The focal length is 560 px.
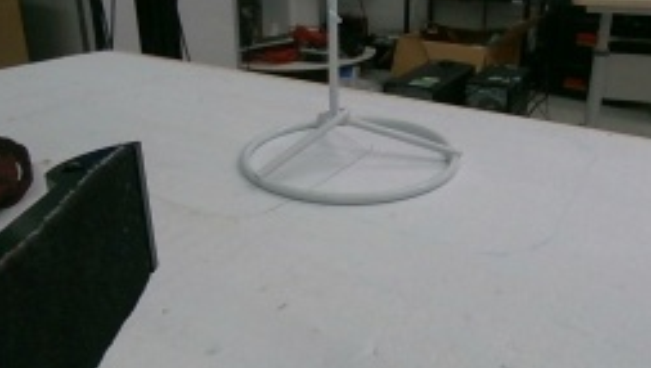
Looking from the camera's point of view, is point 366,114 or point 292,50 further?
point 292,50

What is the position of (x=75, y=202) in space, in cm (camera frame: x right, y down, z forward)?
(-3.2, 0.2, 7.3)

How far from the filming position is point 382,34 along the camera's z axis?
11.444 feet

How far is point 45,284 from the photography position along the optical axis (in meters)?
0.067

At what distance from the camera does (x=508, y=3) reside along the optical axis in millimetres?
3033

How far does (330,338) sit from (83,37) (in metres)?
2.315

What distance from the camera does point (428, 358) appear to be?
0.192 meters

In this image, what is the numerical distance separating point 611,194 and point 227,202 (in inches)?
8.22

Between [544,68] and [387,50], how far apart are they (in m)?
0.953

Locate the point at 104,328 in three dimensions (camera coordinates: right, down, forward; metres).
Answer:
(-0.031, 0.020, 0.081)

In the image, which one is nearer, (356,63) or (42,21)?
(42,21)

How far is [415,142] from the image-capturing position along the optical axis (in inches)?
13.83

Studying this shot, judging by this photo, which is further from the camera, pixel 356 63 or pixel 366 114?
pixel 356 63

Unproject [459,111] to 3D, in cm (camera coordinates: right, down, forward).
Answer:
(10.8, -5.8, 44.2)

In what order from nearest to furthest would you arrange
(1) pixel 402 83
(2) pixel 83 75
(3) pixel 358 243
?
(3) pixel 358 243, (2) pixel 83 75, (1) pixel 402 83

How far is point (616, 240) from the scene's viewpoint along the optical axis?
0.836 feet

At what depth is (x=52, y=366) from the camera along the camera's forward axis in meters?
0.069

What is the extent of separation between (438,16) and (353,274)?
10.816ft

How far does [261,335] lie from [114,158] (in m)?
0.136

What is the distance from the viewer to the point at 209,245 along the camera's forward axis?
26.4 cm

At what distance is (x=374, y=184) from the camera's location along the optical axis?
321 mm

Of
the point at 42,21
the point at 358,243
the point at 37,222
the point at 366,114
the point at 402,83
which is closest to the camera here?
the point at 37,222

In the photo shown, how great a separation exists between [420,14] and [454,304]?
3518 millimetres
